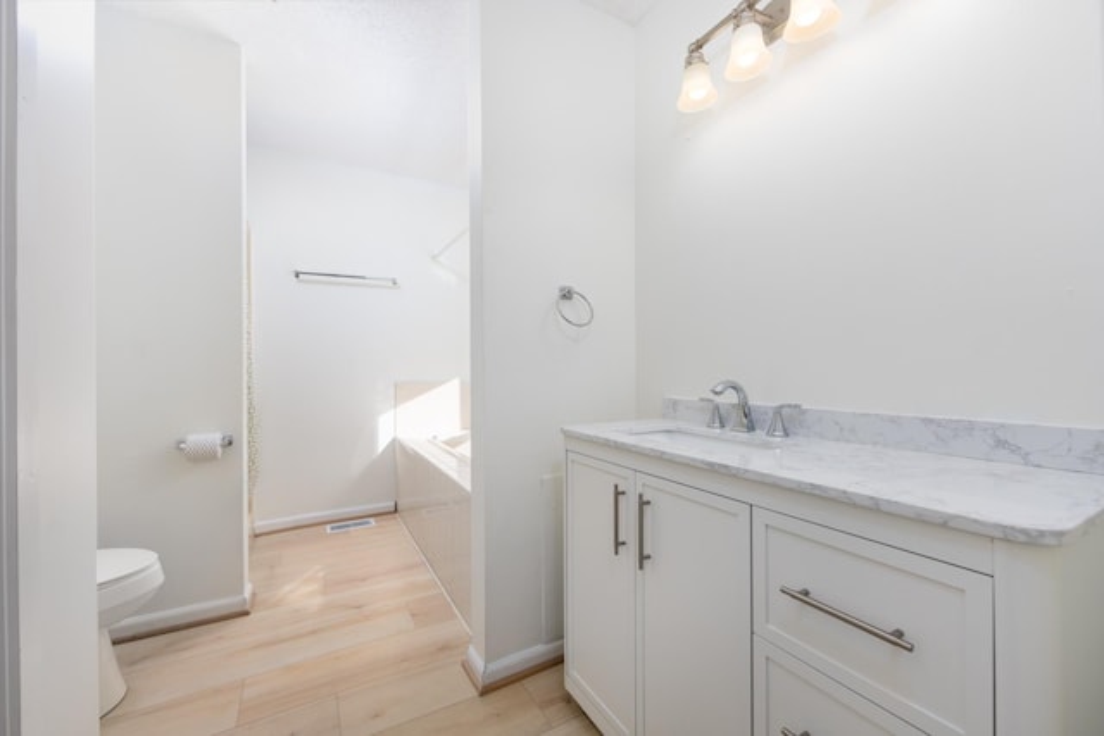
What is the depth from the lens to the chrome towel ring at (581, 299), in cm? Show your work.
Edge pixels: (571, 286), (571, 326)
Actual size across the view ≈ 15.9 cm
Apparent size = 326 - 286 = 40 px
Focal length ≈ 420 px
Depth = focal length · actual size / apparent size = 420 · 15.9 / 40 = 166.9 cm
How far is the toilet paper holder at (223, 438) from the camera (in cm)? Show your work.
Edge pixels: (176, 444), (234, 440)
Actual size across the view ≈ 26.6 cm
Apparent size = √((234 - 176)² + (444 - 440)²) = 58 px
Depth = focal length · actual size / apparent size = 420 · 26.6 / 58 = 192.6 cm
